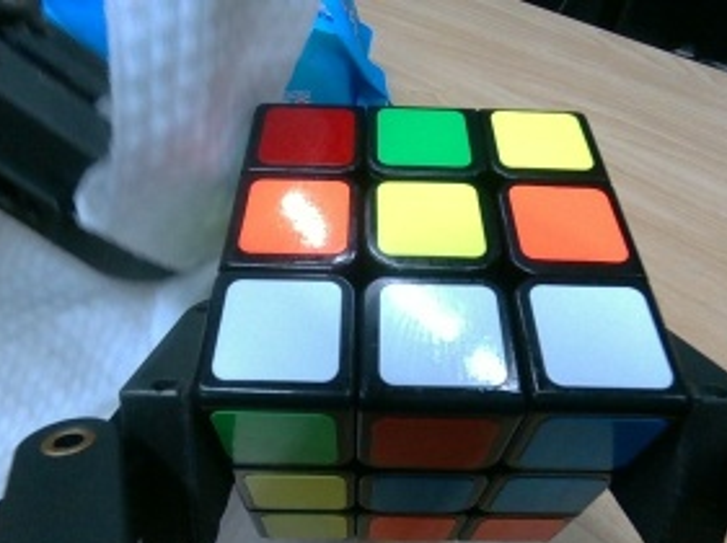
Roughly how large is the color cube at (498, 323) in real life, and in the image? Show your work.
Physical size ~ 5.7 cm
Edge pixels: (210, 323), (661, 323)
Apparent size = 661 - 210 = 451 px
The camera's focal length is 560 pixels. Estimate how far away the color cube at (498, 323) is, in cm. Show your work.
Distance = focal length * physical size / apparent size = 560 * 5.7 / 451 = 7.1 cm
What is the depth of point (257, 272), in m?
0.075
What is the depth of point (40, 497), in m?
0.057
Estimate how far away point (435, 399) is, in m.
0.066
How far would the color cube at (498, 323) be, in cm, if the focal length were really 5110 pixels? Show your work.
Distance = focal length * physical size / apparent size = 5110 * 5.7 / 451 = 64.6 cm
